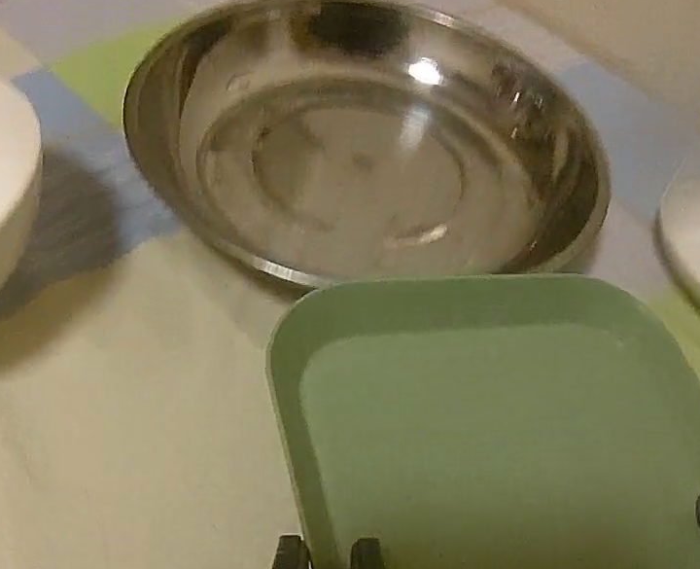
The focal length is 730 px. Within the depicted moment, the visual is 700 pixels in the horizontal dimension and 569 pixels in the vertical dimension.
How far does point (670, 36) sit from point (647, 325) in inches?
11.07

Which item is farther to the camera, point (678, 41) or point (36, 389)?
point (678, 41)

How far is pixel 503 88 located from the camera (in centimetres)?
35.9

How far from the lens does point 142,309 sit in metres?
0.269

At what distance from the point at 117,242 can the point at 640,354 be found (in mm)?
204

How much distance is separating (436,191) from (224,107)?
108mm

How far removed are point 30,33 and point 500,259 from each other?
296mm

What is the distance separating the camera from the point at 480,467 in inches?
7.50

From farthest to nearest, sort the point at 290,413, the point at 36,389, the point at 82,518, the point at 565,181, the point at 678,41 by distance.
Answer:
the point at 678,41, the point at 565,181, the point at 36,389, the point at 82,518, the point at 290,413

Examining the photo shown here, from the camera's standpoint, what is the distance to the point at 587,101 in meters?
0.421

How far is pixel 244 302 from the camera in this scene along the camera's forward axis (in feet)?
0.914

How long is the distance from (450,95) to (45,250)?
0.697 ft

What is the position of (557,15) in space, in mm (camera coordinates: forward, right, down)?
(467, 143, -190)

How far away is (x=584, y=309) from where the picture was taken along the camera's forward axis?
0.226 meters

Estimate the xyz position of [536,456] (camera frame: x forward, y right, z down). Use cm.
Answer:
(19.5, 5.3, 4.7)

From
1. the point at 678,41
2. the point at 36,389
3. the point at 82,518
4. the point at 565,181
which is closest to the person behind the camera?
the point at 82,518

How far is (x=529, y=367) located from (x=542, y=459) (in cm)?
3.1

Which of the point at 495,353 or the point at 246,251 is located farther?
the point at 246,251

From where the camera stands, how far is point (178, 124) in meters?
0.310

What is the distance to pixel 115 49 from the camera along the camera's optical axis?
0.377 m

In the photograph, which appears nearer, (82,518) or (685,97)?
(82,518)

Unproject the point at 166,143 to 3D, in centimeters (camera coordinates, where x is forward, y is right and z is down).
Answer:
(29.8, -7.7, -6.1)

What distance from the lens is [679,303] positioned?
0.322m
